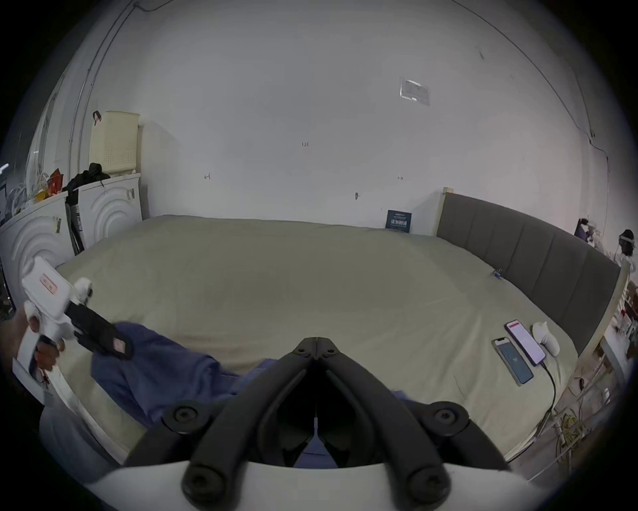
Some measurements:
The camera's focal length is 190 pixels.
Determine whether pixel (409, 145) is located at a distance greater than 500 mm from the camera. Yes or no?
yes
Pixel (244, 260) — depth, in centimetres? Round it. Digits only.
55
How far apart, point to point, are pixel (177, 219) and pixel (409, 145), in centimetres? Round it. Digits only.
154
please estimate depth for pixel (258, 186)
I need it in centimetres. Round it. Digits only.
107
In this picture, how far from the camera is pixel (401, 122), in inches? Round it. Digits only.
36
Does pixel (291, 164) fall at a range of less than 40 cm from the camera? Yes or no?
no
